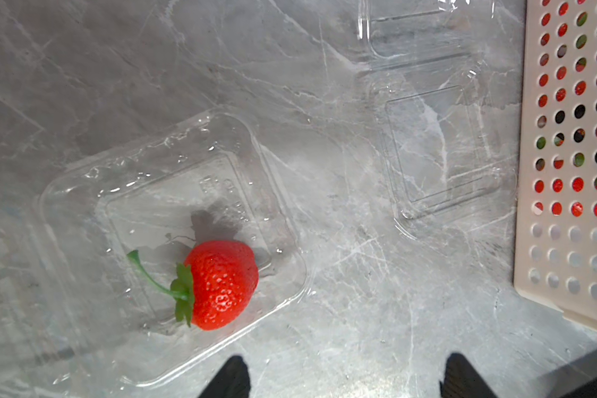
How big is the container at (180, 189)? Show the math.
Physical size ≈ 11.7 cm
Edge pixels: (126, 145), (217, 348)
Size in pixels = √((217 - 126)² + (348 - 145)²) = 222 px
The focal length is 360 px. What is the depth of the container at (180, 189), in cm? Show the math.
Distance = focal length × physical size / size in pixels = 360 × 11.7 / 222 = 19.0 cm
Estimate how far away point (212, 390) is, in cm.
7.6
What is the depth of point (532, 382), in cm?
27.0
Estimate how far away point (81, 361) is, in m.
0.182
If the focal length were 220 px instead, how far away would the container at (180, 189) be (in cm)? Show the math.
Distance = focal length × physical size / size in pixels = 220 × 11.7 / 222 = 11.6 cm
